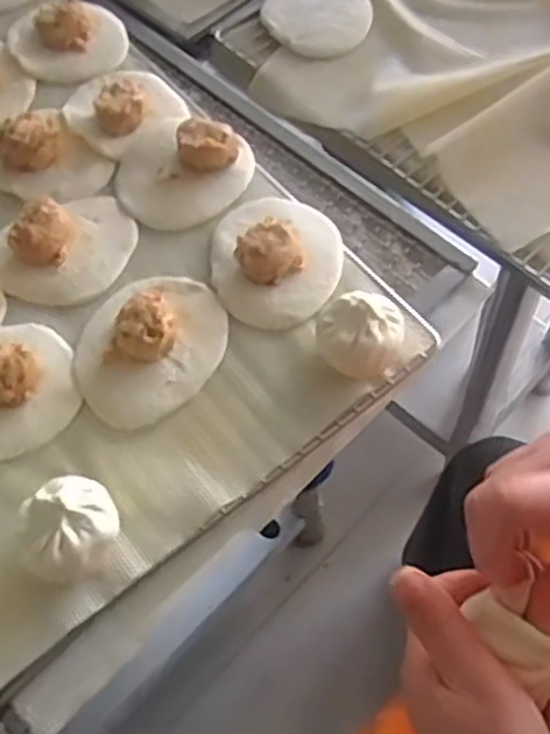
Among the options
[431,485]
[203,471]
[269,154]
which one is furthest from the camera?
[431,485]

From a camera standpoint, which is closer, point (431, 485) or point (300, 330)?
point (300, 330)

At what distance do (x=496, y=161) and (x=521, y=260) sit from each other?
8.3cm

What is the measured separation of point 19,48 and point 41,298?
24.6cm

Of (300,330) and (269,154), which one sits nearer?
(300,330)

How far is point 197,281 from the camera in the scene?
1.755ft

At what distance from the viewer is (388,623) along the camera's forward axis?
122.4cm

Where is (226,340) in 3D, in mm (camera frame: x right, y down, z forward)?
(-29, -17, 510)

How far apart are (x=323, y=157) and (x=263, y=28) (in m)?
0.153

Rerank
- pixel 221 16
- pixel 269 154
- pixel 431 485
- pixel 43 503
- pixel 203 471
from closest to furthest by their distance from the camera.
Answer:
pixel 43 503, pixel 203 471, pixel 269 154, pixel 221 16, pixel 431 485

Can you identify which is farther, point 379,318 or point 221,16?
point 221,16

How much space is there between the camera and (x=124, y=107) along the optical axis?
0.585 meters

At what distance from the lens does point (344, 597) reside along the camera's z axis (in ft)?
3.997

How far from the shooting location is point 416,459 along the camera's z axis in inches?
47.42

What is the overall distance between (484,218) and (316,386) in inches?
7.08

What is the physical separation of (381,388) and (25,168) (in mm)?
311

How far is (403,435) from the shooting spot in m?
1.198

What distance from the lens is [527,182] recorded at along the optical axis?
0.559 metres

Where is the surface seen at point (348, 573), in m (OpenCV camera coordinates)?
(0.117, 0.318, 1.222)

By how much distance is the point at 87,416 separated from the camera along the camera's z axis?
495 millimetres

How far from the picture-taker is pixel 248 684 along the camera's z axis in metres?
1.187

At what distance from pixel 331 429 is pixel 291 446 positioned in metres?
0.026

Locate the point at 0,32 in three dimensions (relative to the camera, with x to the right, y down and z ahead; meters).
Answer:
(-0.233, -0.288, 0.699)
